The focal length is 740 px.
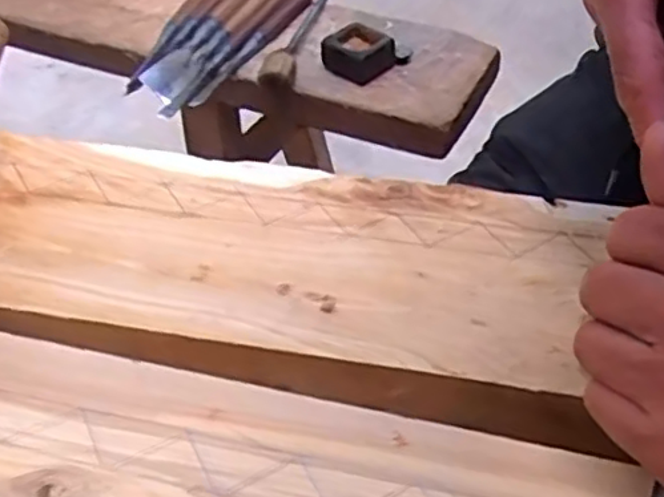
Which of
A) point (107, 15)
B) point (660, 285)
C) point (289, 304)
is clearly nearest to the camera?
point (660, 285)

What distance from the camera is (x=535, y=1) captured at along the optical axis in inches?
69.66

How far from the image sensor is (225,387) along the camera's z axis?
31.2cm

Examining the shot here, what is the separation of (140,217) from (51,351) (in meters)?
0.089

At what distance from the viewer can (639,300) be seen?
24.2 cm

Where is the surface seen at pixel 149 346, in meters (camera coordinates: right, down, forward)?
(-0.077, 0.042, 0.337)

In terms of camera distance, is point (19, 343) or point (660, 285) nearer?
point (660, 285)

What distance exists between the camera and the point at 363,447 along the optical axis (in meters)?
0.287

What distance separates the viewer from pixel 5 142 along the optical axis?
0.438 m

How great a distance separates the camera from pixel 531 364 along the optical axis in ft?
1.023

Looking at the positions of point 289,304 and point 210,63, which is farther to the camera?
point 210,63

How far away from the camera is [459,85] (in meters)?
0.621

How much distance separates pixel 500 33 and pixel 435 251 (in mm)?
1483

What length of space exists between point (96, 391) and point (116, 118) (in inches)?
52.25

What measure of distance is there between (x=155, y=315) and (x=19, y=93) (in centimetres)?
123.7

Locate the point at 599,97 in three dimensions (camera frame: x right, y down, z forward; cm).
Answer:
(18.5, -10.5, 49.2)

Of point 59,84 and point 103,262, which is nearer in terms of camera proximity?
point 103,262

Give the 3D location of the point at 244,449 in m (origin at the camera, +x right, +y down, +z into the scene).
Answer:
(-0.032, 0.076, 0.291)

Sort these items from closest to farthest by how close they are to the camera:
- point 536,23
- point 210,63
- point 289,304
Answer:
1. point 289,304
2. point 210,63
3. point 536,23

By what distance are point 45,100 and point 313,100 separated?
3.366ft

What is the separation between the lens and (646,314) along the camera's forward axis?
238 millimetres

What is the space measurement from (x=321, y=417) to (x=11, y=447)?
0.115m

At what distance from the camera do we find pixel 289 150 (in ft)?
2.768
